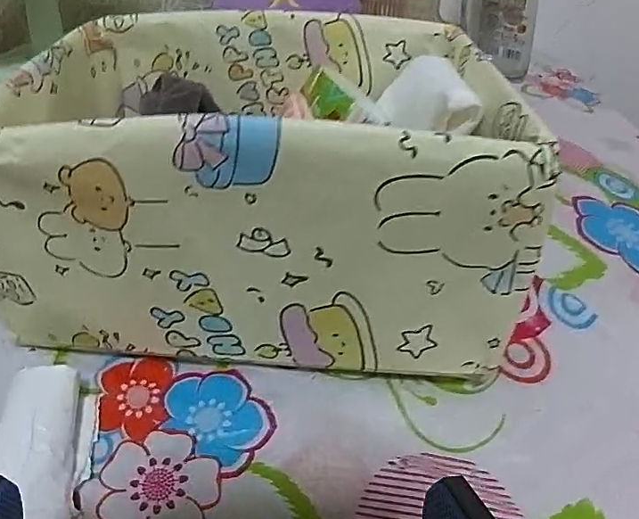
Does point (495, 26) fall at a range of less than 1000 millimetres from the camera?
yes
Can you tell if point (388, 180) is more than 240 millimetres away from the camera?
no
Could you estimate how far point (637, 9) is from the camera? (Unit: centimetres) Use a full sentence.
Seen from the camera, point (637, 9) lies at a depth of 58.3 centimetres.
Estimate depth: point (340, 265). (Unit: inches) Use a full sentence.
Point (340, 265) has a depth from the camera of 6.5 inches.
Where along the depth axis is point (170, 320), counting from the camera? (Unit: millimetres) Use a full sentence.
Point (170, 320) sits 181 millimetres from the camera.
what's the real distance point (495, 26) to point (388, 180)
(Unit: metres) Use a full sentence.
Measured in 3D, the distance from point (495, 26) to point (388, 180) is 0.414 metres.
